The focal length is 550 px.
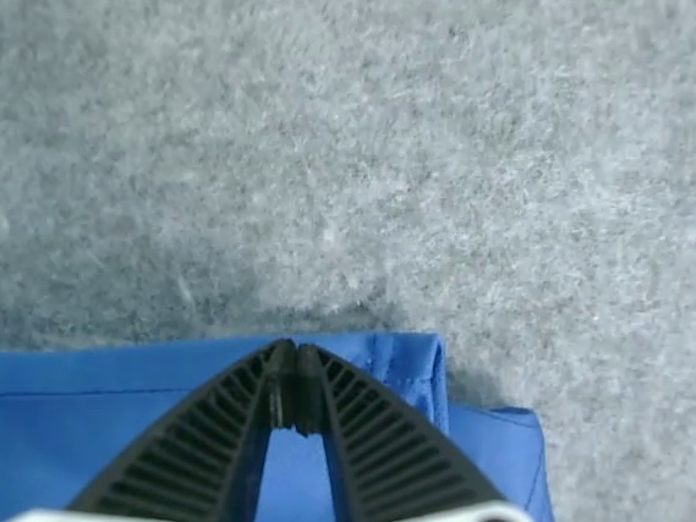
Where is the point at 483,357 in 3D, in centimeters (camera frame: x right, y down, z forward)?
(4.0, 2.8, 16.3)

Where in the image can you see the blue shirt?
[77, 417]

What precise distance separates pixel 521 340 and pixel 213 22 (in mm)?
133

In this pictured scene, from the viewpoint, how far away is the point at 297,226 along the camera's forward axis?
0.165m

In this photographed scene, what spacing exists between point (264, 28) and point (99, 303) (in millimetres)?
97

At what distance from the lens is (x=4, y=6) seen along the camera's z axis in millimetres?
171

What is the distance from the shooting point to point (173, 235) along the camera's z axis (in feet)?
0.547

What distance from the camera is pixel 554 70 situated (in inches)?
6.47

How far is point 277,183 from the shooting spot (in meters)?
0.166

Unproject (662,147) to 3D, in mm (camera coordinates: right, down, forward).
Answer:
(92, -33, 163)

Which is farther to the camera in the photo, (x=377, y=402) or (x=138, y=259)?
(x=138, y=259)

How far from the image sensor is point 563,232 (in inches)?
6.41

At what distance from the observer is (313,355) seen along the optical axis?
115 millimetres

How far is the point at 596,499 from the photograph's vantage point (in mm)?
161

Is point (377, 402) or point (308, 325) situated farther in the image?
point (308, 325)

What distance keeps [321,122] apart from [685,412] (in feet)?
0.444

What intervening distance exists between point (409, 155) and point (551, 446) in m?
0.094
